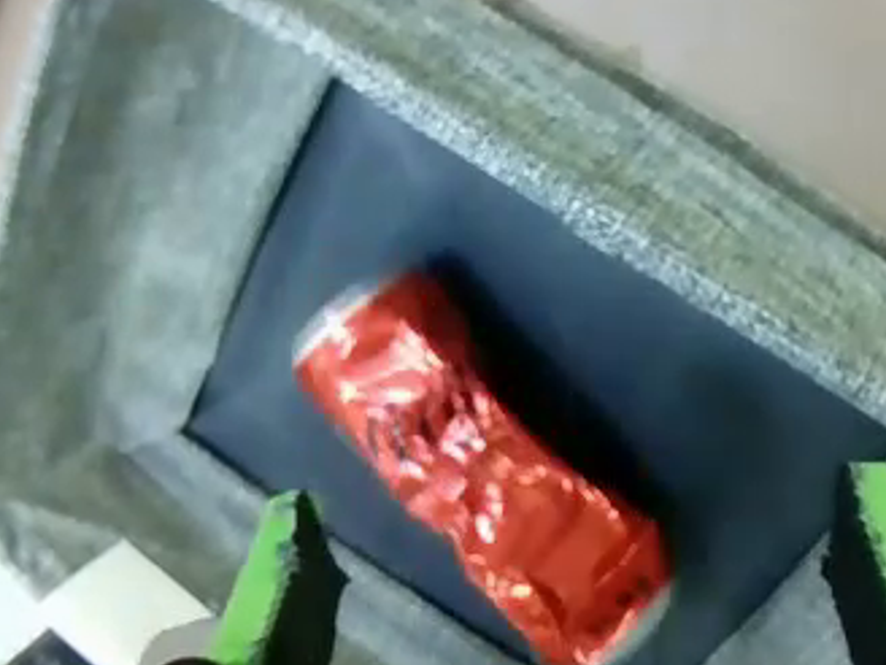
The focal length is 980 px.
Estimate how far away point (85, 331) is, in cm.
30.8
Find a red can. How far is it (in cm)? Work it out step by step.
Position in the image: (571, 560)
Edge pixels: (342, 301), (639, 641)
Span in the image = √((639 − 342)² + (641 − 301)²) = 451 px
Physical span ≈ 13.9 cm
Depth = focal length × physical span ÷ span in the image = 980 × 13.9 ÷ 451 = 30.2 cm
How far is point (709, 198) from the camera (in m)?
0.214
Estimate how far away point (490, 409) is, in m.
0.278
